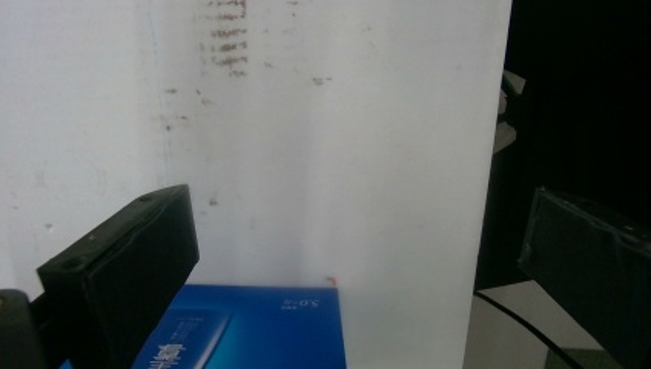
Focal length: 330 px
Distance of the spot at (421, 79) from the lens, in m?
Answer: 0.289 m
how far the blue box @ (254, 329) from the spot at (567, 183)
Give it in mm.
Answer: 436 mm
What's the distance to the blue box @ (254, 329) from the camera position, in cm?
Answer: 25.9 cm
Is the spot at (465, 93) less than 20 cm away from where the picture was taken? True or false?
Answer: false
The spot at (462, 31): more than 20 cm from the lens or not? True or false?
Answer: true
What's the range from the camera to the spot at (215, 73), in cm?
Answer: 28.1 cm
